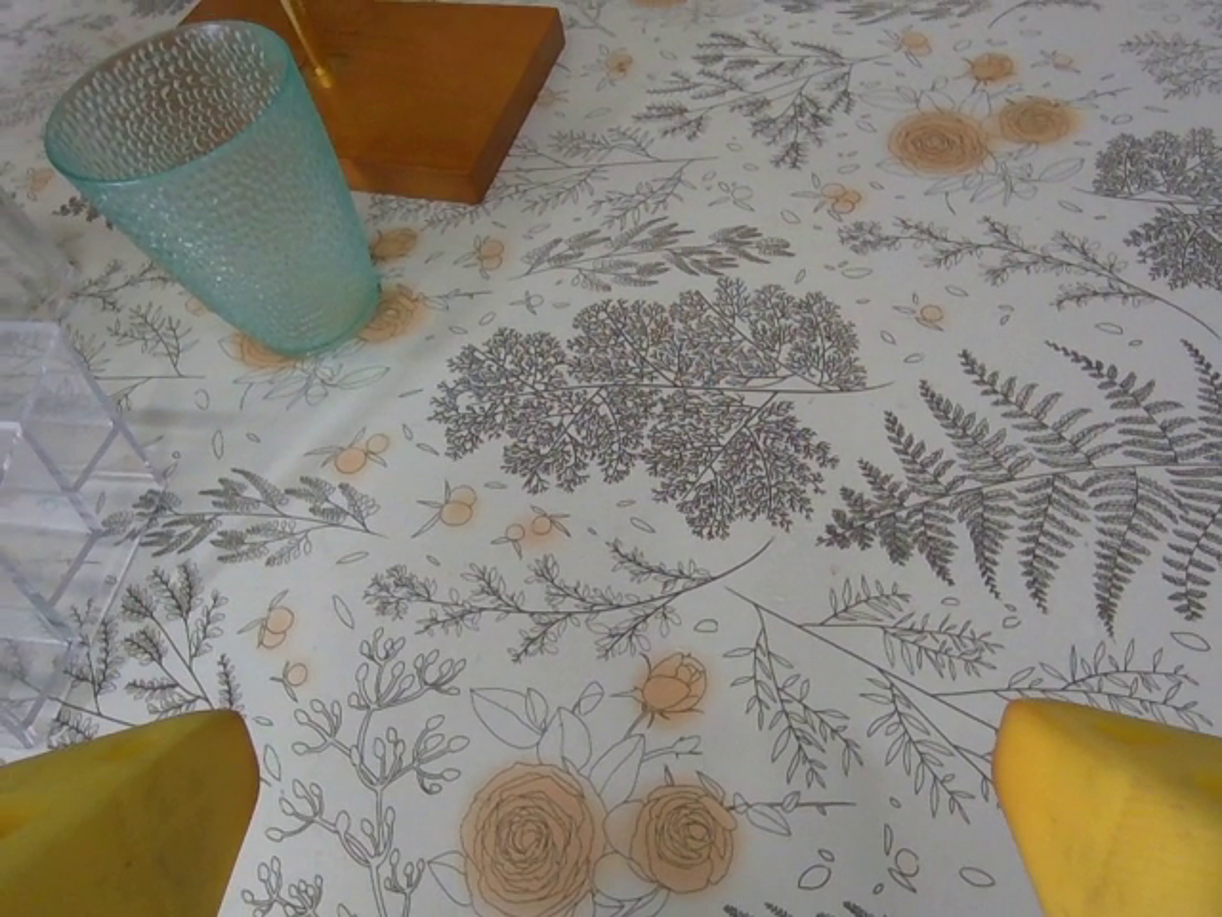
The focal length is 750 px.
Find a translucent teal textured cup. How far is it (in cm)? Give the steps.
Location: (193, 138)
Edge pixels: (160, 262), (314, 108)
Apparent span = sqrt((314 - 160)^2 + (262 - 108)^2) = 218 px
True span ≈ 6.9 cm
Distance = focal length * true span / apparent span = 750 * 6.9 / 218 = 23.7 cm
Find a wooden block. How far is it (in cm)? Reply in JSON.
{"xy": [440, 81], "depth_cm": 34.7}
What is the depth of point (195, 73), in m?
0.247
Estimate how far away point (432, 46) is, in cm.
36.1
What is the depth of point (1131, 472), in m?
0.233
